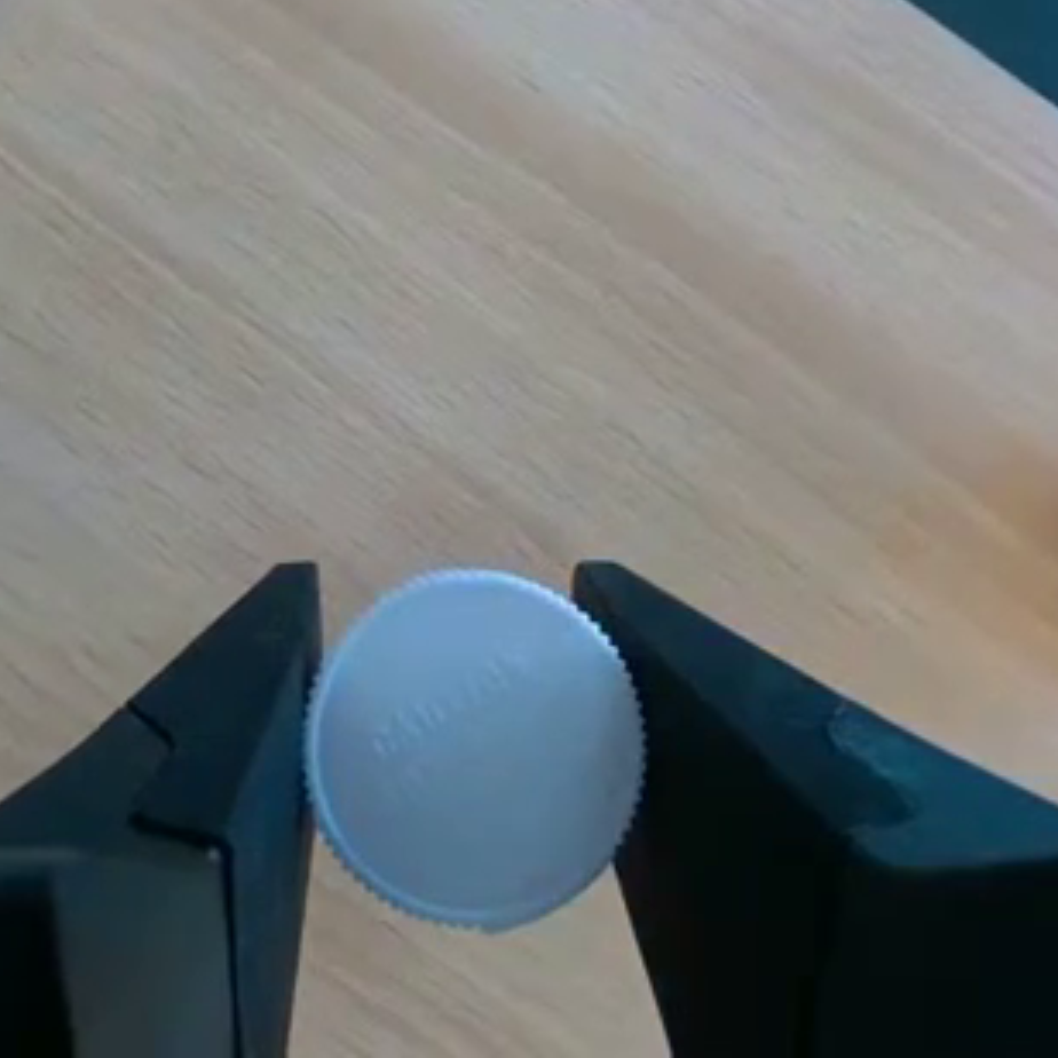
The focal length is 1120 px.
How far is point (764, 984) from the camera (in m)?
0.07
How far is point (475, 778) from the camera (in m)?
0.08
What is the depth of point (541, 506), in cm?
15.8
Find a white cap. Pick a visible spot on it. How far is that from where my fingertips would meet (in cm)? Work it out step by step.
Where the fingertips would meet: at (475, 630), depth ≈ 10.9 cm
White cap: at (479, 716), depth ≈ 8.5 cm
Forward = object depth - fingertip depth = 8.5 - 10.9 = -2.4 cm
Right of the fingertips ≈ -0.2 cm
Down from the fingertips ≈ 0.3 cm
Total distance = √(forward² + right² + down²) = √((-2.4)² + (-0.2)² + 0.3²) = 2.4 cm
